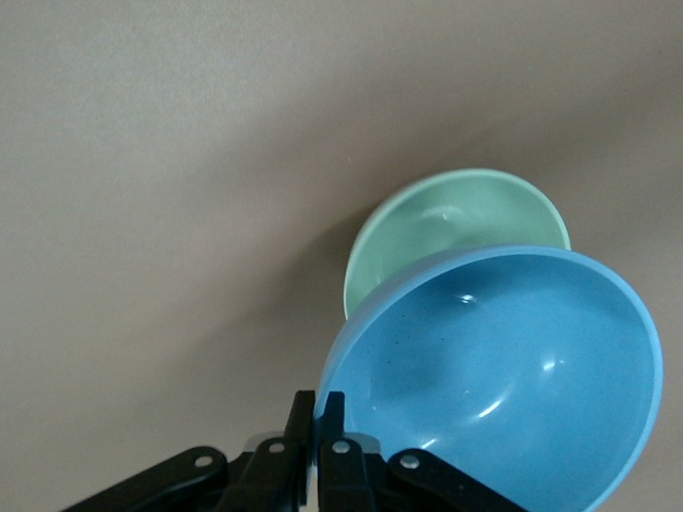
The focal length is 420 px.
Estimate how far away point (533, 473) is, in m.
0.170
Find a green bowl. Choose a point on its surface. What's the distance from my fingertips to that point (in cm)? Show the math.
Where the fingertips would meet: pixel (318, 416), depth ≈ 16.4 cm
Green bowl: pixel (465, 208), depth ≈ 25.5 cm
Ahead = object depth - fingertip depth = 25.5 - 16.4 = 9.1 cm
Right of the fingertips ≈ 8.5 cm
Down from the fingertips ≈ -9.4 cm
Distance = √(ahead² + right² + down²) = √(9.1² + 8.5² + (-9.4)²) = 15.6 cm
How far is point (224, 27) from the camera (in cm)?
21.9
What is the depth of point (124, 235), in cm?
24.9
